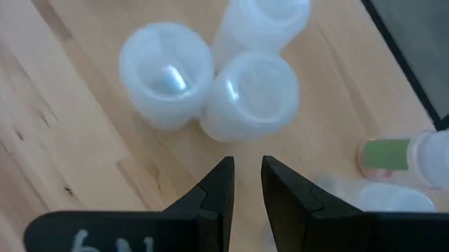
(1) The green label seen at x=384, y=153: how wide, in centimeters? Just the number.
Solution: 1.9
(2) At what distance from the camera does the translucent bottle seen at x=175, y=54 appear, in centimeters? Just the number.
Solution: 7.7
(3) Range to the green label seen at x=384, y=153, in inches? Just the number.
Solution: 5.7
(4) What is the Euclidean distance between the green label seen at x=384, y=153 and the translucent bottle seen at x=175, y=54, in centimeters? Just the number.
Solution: 14.1
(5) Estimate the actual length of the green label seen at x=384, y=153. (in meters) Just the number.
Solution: 0.027
